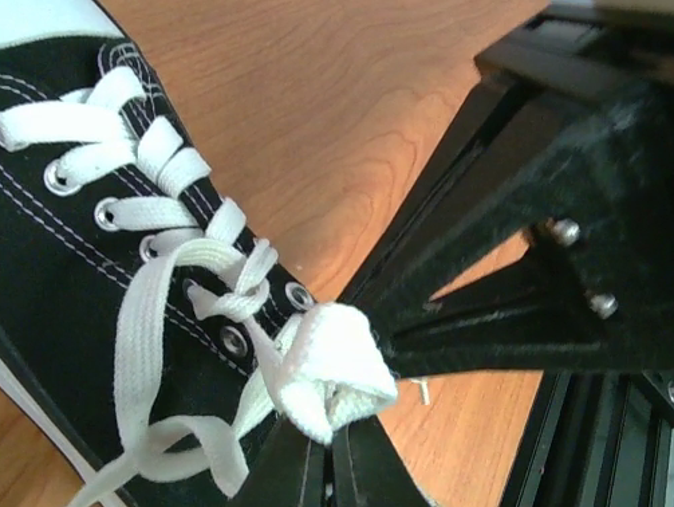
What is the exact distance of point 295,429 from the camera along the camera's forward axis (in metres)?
0.079

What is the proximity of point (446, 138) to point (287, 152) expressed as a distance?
0.409 feet

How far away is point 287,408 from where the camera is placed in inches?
3.15

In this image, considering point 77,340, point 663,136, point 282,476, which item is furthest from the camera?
point 77,340

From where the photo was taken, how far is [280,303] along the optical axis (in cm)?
13.7

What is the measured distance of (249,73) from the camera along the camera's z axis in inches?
9.77

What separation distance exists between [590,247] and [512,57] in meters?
0.052

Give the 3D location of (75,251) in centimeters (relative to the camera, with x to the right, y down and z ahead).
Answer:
(-7.1, -0.1, 14.0)

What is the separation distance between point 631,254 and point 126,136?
12.7 cm

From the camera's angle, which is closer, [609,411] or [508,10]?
[609,411]

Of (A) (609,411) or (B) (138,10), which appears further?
(A) (609,411)

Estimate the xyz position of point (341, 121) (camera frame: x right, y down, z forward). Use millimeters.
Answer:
(2, -69, 271)

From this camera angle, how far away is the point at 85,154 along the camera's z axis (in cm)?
13.7

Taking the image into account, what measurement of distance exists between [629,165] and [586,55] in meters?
0.029

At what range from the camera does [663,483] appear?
29.2cm

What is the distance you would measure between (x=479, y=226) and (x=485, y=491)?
0.539 feet

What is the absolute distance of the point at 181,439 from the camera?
127 mm

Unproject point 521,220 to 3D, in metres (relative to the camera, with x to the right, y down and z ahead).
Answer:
(0.035, -0.006, 0.101)

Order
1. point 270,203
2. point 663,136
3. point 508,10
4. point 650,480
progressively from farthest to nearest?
1. point 508,10
2. point 650,480
3. point 270,203
4. point 663,136

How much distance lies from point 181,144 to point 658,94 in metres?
0.117

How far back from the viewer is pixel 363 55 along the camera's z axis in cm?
30.7

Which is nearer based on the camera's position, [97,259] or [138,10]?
[97,259]

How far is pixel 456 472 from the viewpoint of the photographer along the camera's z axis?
0.721 ft
